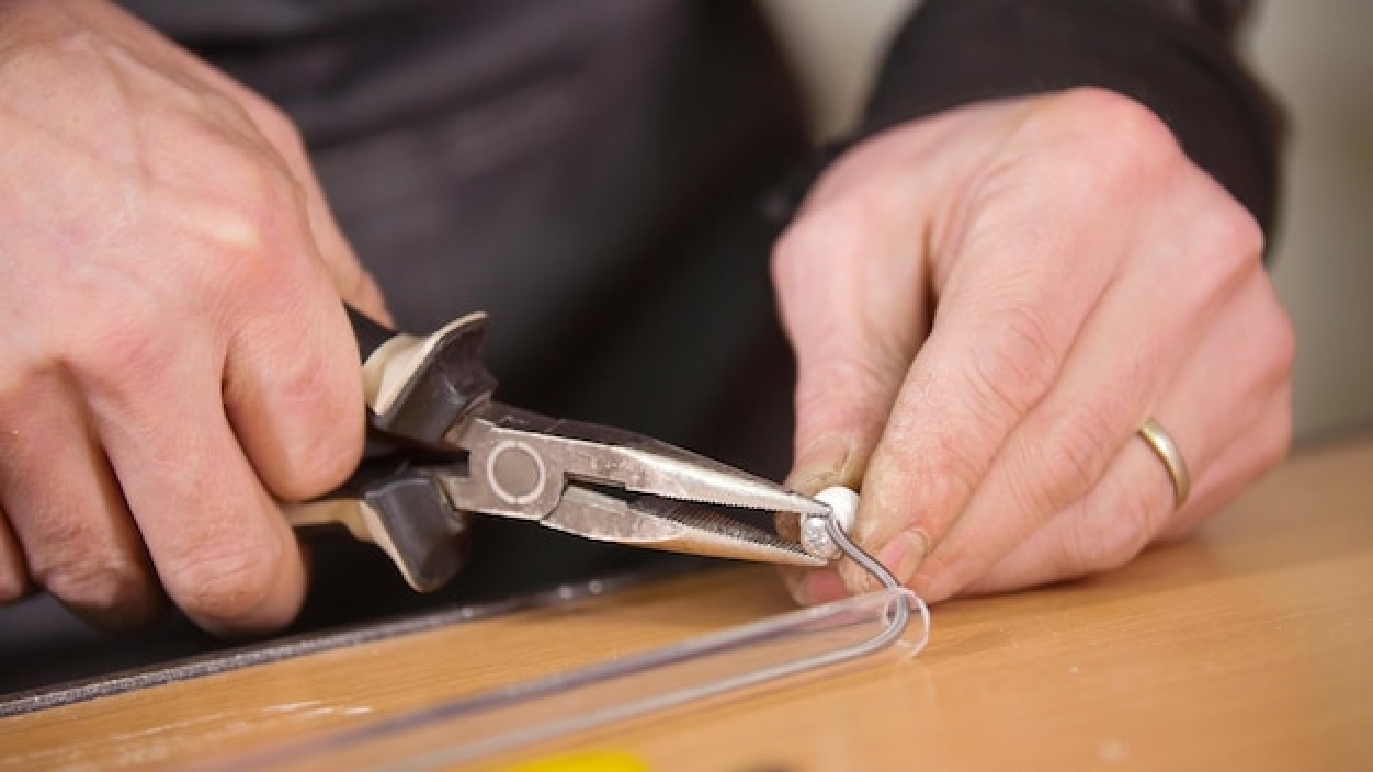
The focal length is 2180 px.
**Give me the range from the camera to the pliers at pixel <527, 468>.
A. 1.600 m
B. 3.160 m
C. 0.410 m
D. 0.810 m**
C.

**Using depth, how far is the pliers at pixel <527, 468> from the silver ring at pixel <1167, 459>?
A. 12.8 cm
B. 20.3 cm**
A.

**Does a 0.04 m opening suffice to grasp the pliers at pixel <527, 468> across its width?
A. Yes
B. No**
B.

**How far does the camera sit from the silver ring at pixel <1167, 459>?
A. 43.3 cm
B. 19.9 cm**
A.

